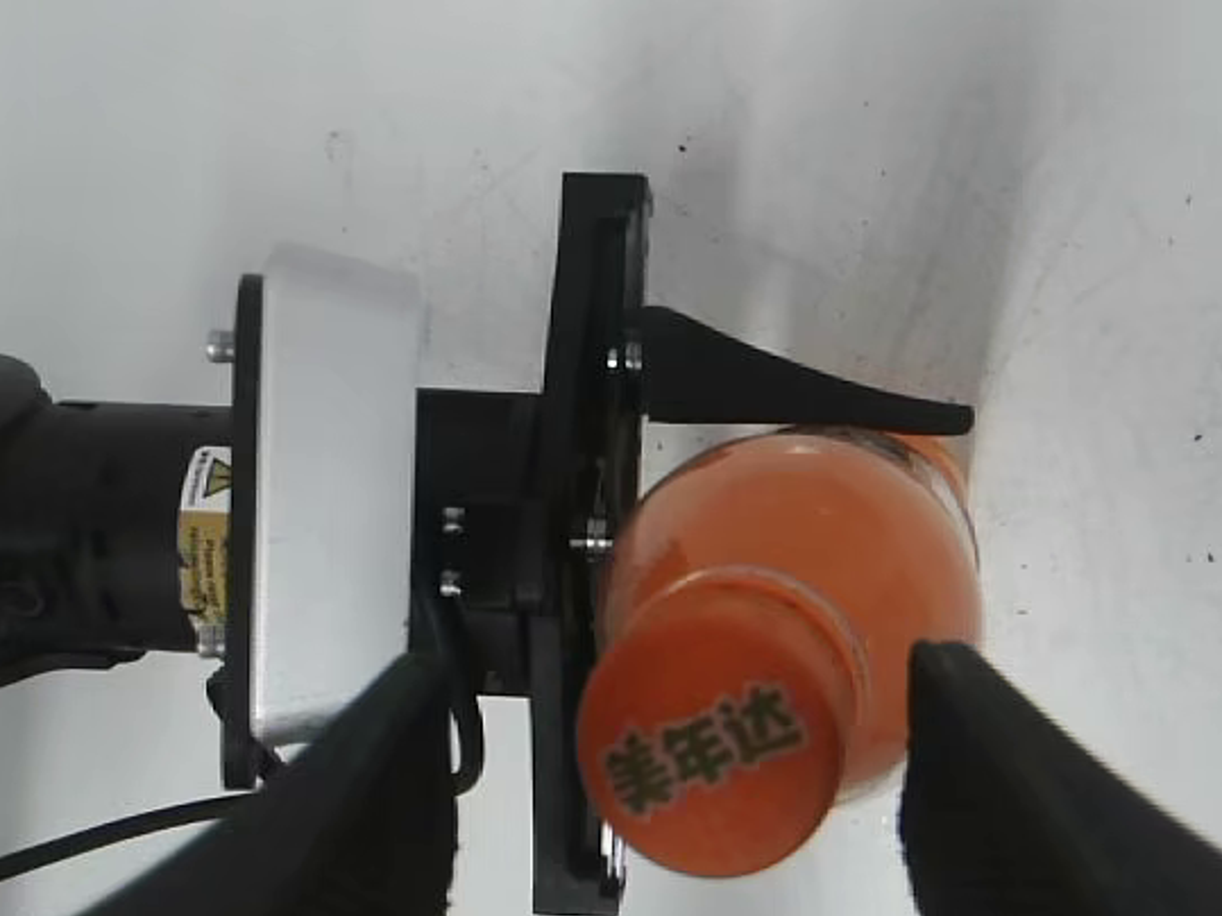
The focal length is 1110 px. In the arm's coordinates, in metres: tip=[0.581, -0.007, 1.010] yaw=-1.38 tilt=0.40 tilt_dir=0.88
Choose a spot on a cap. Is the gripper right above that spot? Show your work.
Cap: at (715, 756)
Going straight down, the gripper lands at: (681, 736)
Error right in the image ≈ 0.005 m
Error up in the image ≈ 0.002 m
Image right, in the arm's axes = (cos(yaw), sin(yaw)) = (cos(-1.38), sin(-1.38)) = (0.190, -0.982)
Image up, in the arm's axes = (-sin(yaw), cos(yaw)) = (0.982, 0.190)
Move = error right × image right + error up × image up = 0.005 × (0.190, -0.982) + 0.002 × (0.982, 0.190) = (0.003, -0.005) m
Target = tip + move = (0.581, -0.007) + (0.003, -0.005) = (0.584, -0.012) m
Distance to move = √(0.003² + (-0.005)²) = 0.006 m
Lined up (within 0.02 m)? 0.006 < 0.02, so yes
